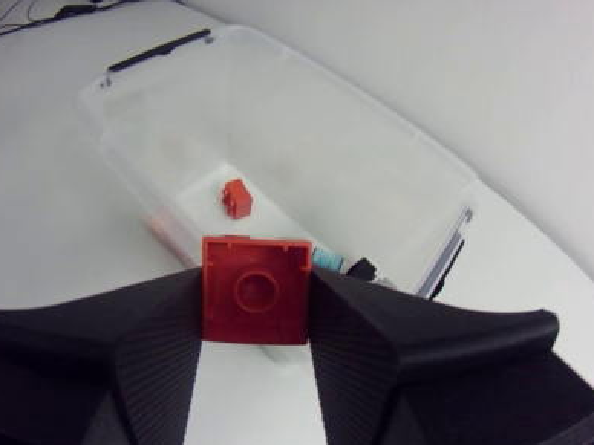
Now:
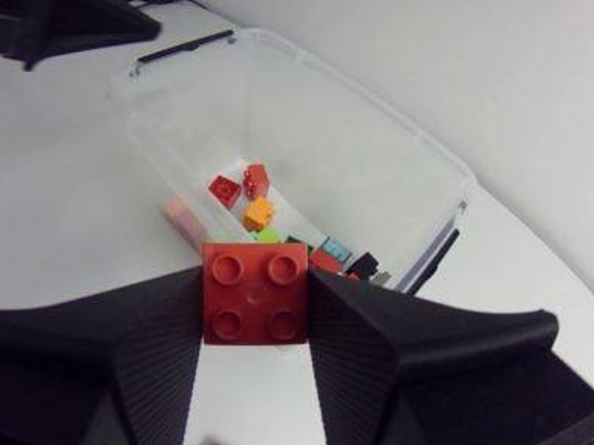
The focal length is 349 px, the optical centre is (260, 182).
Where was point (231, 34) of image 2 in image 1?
[209, 33]
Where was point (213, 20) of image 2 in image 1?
[190, 16]
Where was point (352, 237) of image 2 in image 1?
[349, 242]
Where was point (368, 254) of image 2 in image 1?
[364, 260]
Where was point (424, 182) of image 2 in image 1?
[424, 186]
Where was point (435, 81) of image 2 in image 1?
[425, 71]
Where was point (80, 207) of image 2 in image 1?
[61, 225]
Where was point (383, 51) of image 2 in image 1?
[369, 41]
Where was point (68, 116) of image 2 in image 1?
[44, 127]
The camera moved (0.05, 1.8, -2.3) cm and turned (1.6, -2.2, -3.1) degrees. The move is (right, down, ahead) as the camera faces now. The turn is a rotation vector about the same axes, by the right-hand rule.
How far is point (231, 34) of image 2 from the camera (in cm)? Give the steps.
In image 1: (209, 33)
Lens distortion: too large to triangulate
Estimated depth ≈ 33.4 cm
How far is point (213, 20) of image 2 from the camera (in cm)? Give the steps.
In image 1: (190, 16)
Lens distortion: too large to triangulate
Estimated depth ≈ 76.0 cm
